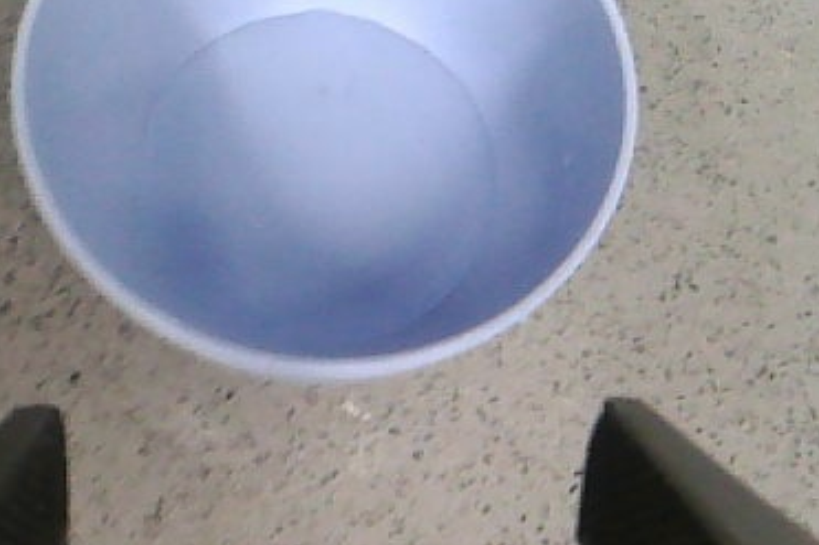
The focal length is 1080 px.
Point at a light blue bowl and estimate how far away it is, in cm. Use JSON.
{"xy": [323, 76], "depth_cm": 32.9}
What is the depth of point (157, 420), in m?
0.293
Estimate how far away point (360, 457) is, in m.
0.293
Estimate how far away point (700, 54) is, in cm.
35.5
